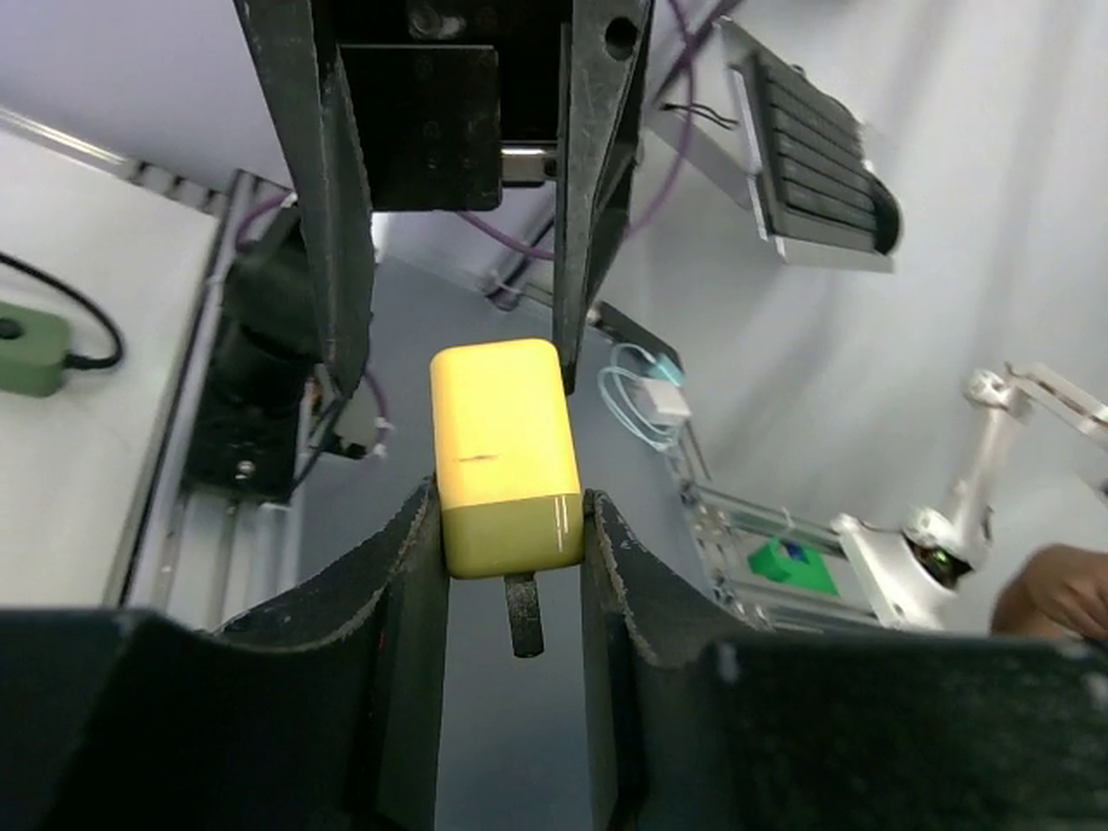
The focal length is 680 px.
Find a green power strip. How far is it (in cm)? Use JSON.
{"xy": [32, 336], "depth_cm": 40.2}
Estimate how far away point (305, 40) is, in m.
0.141
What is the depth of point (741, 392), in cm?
117.3
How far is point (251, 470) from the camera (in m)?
0.448
